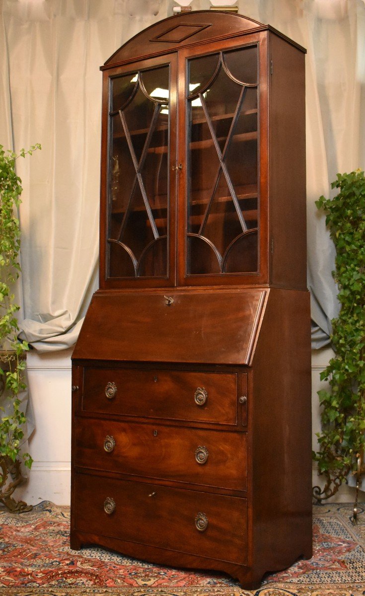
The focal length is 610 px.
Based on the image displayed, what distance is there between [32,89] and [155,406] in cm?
196

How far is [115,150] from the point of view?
8.63 ft

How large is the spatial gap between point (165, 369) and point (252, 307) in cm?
41

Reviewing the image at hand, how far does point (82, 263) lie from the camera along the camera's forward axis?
3.24 metres

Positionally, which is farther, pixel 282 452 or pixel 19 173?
pixel 19 173

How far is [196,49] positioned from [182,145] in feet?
1.25

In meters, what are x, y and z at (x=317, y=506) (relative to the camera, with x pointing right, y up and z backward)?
(0.66, -1.02, -2.97)

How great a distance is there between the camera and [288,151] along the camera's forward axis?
2400 mm

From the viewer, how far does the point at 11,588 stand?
6.92 feet

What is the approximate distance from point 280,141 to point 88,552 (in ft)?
5.92

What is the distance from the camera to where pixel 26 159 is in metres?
3.29

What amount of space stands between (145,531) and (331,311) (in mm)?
1399

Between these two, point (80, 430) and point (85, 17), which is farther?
point (85, 17)

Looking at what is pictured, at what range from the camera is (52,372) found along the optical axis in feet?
10.6

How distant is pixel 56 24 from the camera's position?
128 inches

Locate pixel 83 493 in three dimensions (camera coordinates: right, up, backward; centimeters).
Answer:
(-40, -80, -248)

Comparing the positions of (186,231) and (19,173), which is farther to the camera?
(19,173)

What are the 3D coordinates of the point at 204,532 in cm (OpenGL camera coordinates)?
(8, -84, -217)

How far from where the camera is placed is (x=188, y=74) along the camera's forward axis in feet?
8.01

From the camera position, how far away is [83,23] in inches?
128

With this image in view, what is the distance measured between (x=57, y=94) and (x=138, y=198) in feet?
3.58
